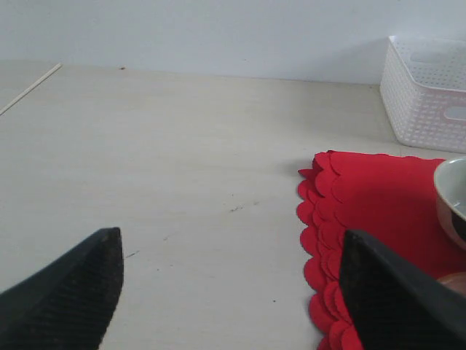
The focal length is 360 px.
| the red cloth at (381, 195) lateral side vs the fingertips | right |
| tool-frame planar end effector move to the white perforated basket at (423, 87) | 211 millimeters to the right; 6 millimeters up |
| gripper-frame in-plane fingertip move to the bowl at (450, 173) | 195 millimeters to the right; 55 millimeters down |
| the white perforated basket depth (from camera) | 401 millimeters |
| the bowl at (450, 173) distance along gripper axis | 200 millimeters |
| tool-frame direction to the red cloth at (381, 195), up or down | down |
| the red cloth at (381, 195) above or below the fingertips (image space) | above |
